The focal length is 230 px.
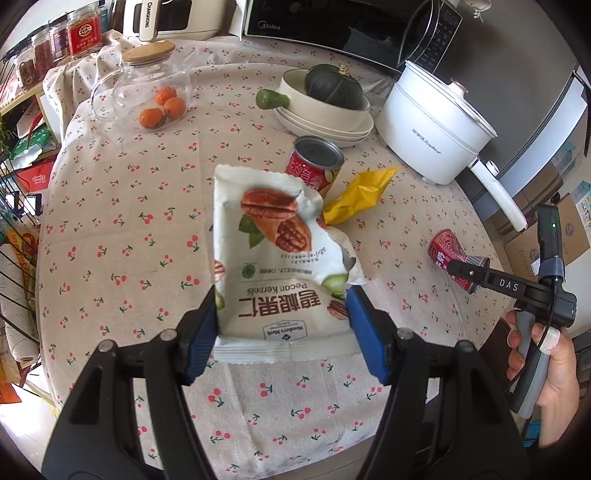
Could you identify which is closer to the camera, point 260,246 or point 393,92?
point 260,246

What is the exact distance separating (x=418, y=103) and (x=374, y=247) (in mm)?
265

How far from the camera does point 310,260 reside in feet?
0.40

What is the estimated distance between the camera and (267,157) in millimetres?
299

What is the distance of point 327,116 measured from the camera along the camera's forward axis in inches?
11.12

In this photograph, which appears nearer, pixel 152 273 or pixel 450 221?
pixel 152 273

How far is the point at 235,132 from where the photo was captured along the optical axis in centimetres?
31.2

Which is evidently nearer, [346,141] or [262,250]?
[262,250]

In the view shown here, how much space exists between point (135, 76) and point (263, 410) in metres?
0.42

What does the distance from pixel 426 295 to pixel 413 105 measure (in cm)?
30.4

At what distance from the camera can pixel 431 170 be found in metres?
0.35

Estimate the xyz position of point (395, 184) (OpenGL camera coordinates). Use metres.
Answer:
(0.181, 0.080, -0.339)

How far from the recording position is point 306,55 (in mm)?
358

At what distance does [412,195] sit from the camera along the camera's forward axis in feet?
1.11

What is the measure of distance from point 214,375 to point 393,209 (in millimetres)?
304

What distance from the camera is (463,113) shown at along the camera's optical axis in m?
0.24

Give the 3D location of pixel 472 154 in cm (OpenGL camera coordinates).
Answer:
(34.9, 14.5, -29.7)
